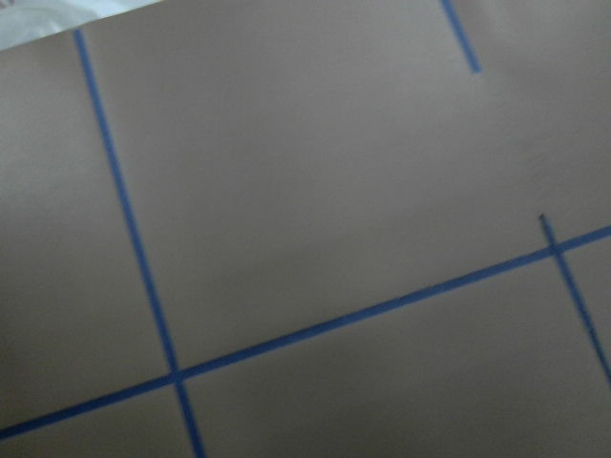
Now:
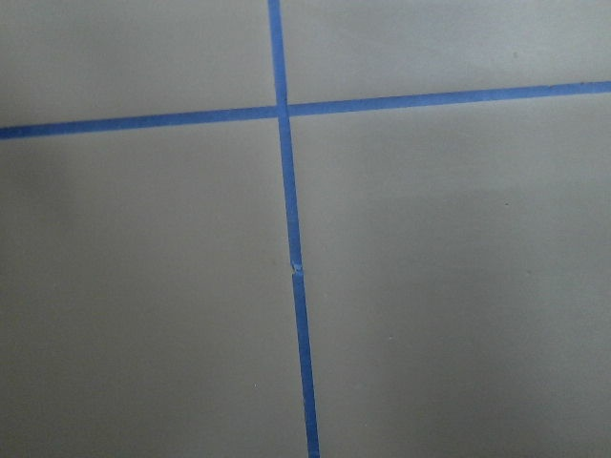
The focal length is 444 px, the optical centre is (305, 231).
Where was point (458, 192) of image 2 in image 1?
[344, 411]
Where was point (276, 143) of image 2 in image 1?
[175, 406]
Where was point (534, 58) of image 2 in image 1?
[379, 278]
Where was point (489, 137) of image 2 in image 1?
[359, 355]
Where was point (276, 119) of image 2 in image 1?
[173, 385]
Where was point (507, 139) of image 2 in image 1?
[375, 353]
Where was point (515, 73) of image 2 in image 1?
[366, 295]
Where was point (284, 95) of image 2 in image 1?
[175, 363]
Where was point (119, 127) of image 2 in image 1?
[42, 424]
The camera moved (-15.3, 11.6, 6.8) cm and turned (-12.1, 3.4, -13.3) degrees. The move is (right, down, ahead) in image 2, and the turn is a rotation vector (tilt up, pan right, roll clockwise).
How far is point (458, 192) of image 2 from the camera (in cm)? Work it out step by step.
Same point in image 1: (344, 411)
Lens distortion: small
Corrected for the turn = (344, 411) rotated by (12.1, -3.4, 13.3) degrees = (287, 311)
Disparity in x = 287 - 458 = -171 px
Pixels from centre = 287 - 305 = -18 px
Depth = (focal length × move right - pixels from centre × move ahead) / disparity = (444 × (-15.3) - (-18) × 6.8) / (-171) = (-6793.2 - (-122.4)) / (-171) = -6670.8 / (-171) = 39.0 cm
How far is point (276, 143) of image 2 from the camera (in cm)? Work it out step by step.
Same point in image 1: (175, 406)
Lens distortion: small
Corrected for the turn = (175, 406) rotated by (12.1, -3.4, 13.3) degrees = (128, 272)
Disparity in x = 128 - 276 = -148 px
Pixels from centre = 128 - 305 = -177 px
Depth = (focal length × move right - pixels from centre × move ahead) / disparity = (444 × (-15.3) - (-177) × 6.8) / (-148) = (-6793.2 - (-1203.6)) / (-148) = -5589.6 / (-148) = 37.8 cm
